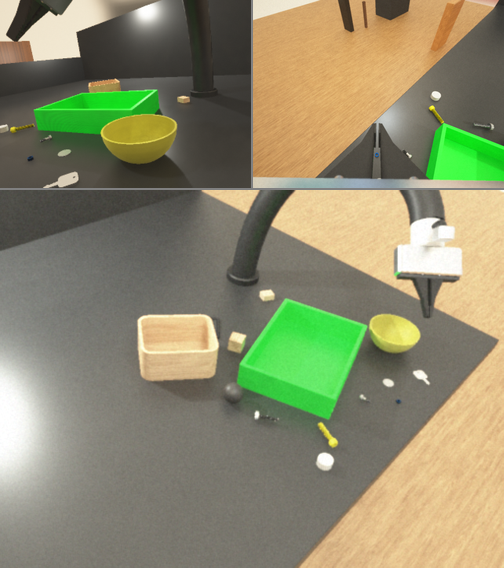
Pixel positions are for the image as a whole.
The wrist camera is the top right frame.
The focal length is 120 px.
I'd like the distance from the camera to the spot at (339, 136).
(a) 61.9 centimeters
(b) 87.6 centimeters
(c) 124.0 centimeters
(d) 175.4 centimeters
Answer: (c) 124.0 centimeters
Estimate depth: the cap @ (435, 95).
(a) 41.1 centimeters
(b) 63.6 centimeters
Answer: (a) 41.1 centimeters
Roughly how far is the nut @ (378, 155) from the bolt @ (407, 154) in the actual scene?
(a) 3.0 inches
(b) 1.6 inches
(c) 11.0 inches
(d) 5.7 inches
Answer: (a) 3.0 inches
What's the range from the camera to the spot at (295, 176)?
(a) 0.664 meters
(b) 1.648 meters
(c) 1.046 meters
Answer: (c) 1.046 meters
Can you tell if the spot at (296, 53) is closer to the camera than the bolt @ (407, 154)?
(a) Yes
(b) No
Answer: (b) No
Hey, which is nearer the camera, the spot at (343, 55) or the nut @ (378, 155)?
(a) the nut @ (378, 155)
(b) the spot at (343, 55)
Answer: (a) the nut @ (378, 155)
